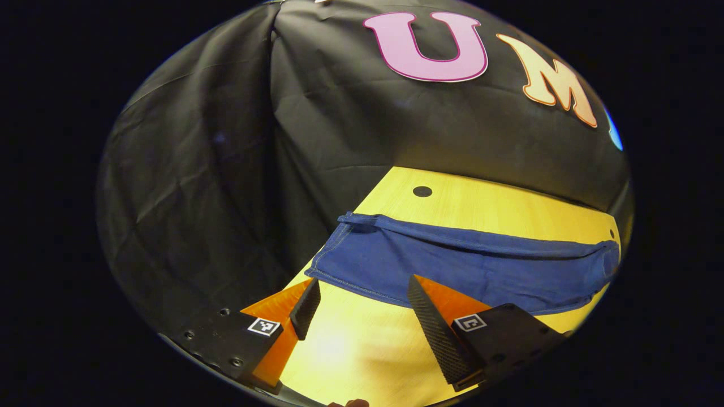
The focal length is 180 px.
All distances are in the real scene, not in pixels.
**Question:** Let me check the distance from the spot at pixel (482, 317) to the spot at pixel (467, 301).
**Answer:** About 1.1 inches.

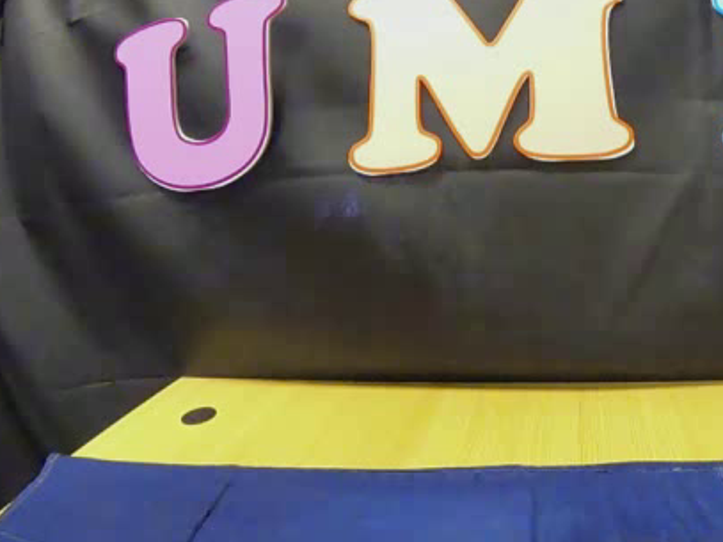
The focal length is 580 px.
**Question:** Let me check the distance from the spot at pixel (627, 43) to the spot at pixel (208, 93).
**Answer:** About 20.2 inches.

